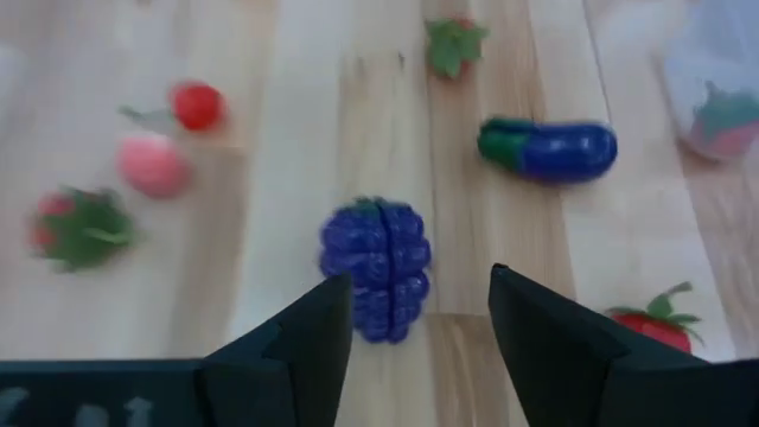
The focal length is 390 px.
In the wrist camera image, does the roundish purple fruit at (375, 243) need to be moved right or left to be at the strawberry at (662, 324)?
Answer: right
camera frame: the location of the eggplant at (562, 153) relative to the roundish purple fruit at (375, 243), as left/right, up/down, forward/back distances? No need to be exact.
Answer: 4 in to the right, 2 in up, 2 in forward
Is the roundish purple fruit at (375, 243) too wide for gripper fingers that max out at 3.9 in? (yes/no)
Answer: no
